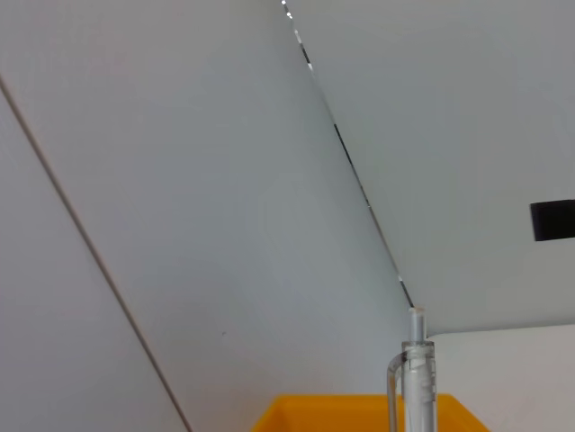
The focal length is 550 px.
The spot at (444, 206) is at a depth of 27.1 inches.
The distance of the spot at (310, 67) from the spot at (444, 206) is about 9.6 inches.
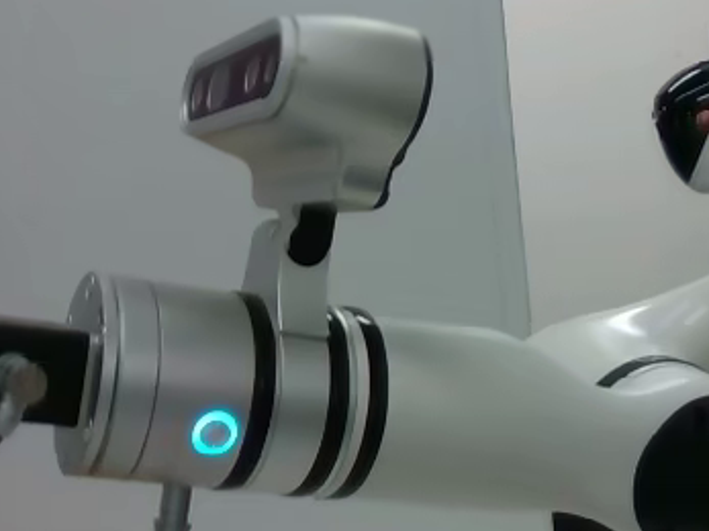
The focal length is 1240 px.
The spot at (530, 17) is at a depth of 104.4 inches.
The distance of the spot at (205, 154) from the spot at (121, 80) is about 3.2 inches.
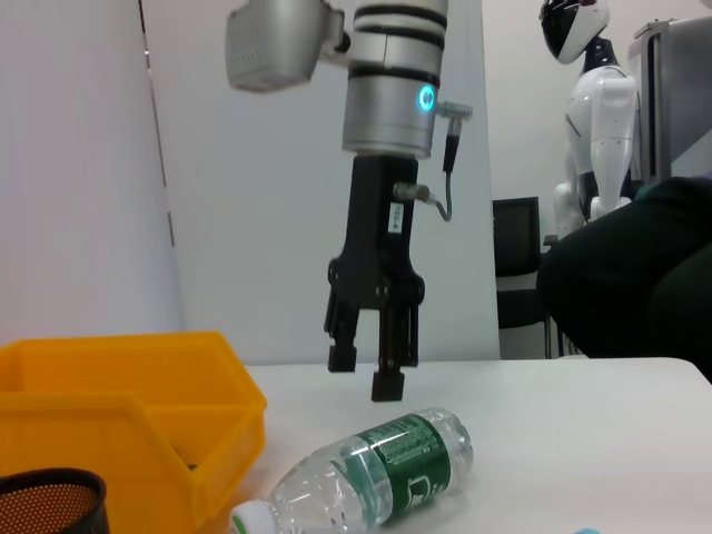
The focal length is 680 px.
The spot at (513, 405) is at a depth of 25.7 inches.
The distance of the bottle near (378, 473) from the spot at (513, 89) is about 96.9 inches.
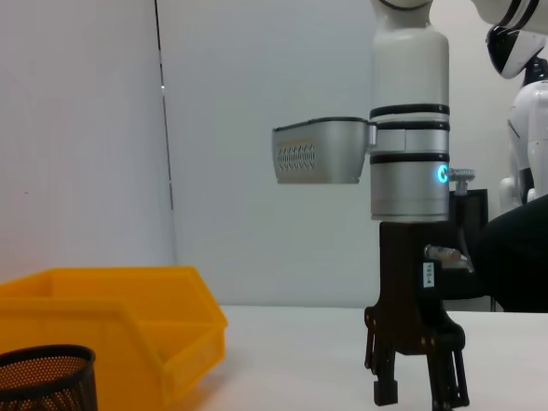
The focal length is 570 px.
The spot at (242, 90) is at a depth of 34.3 inches.
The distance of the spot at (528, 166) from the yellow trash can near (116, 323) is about 69.4 inches.
